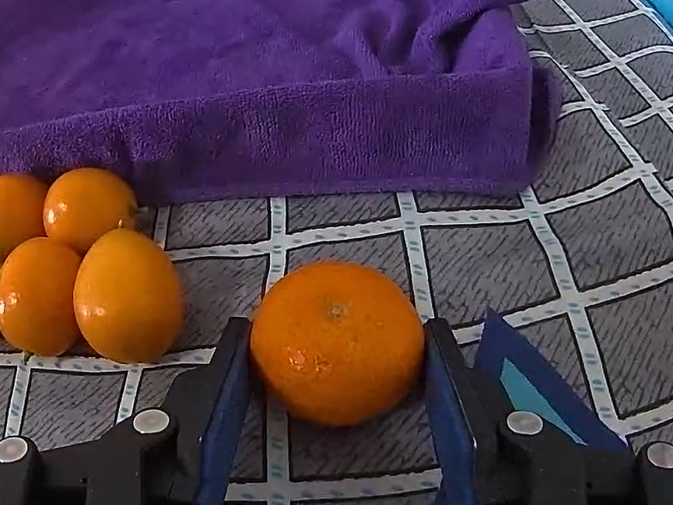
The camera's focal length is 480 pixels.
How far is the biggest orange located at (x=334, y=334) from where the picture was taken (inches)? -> About 4.0 in.
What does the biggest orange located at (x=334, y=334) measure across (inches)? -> About 1.5 in.
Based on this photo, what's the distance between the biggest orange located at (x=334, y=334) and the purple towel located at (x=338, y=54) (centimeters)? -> About 14.3 cm.
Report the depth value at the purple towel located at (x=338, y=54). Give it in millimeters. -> About 207 mm.
